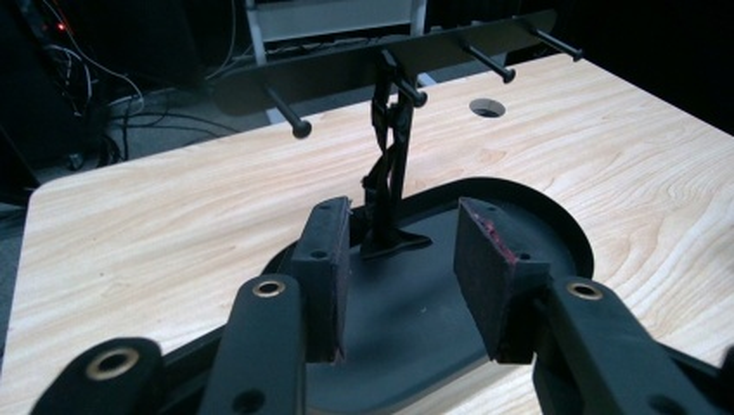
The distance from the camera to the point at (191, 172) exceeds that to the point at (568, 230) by 0.071 meters.
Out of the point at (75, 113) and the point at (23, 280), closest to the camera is the point at (23, 280).
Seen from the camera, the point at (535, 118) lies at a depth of 0.508 meters.
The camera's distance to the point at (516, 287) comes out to 0.073 meters.
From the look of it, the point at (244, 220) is 0.373 meters from the camera.
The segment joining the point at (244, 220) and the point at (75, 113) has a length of 1.324 meters.
